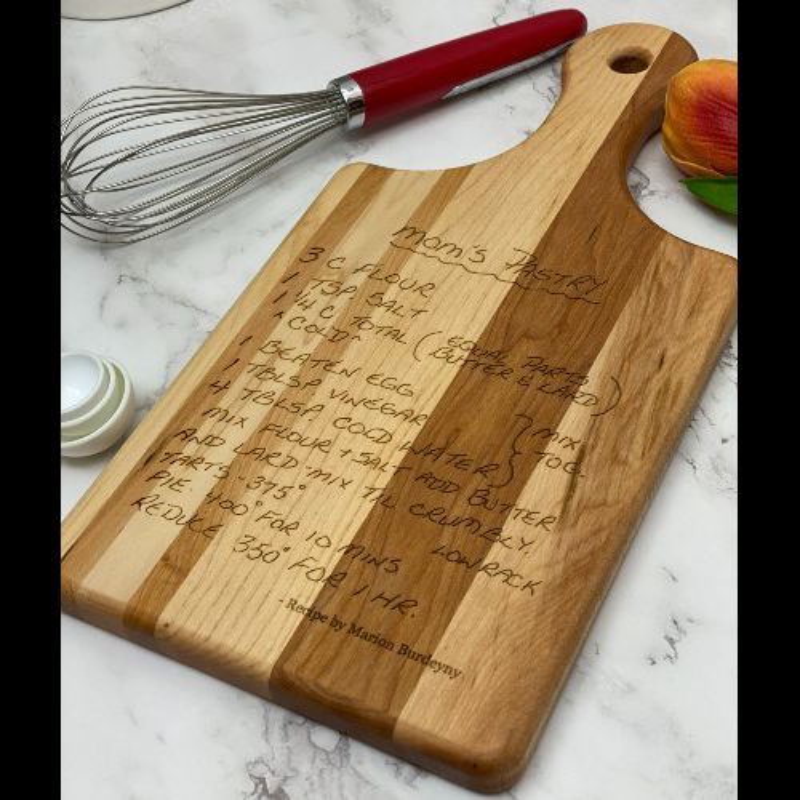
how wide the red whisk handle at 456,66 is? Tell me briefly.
Around 2.3 cm across.
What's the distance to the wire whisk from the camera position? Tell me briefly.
Its depth is about 98.9 cm.
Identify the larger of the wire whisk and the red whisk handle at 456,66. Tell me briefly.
That would be the wire whisk.
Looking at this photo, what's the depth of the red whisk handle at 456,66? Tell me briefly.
I'd say 97.1 cm.
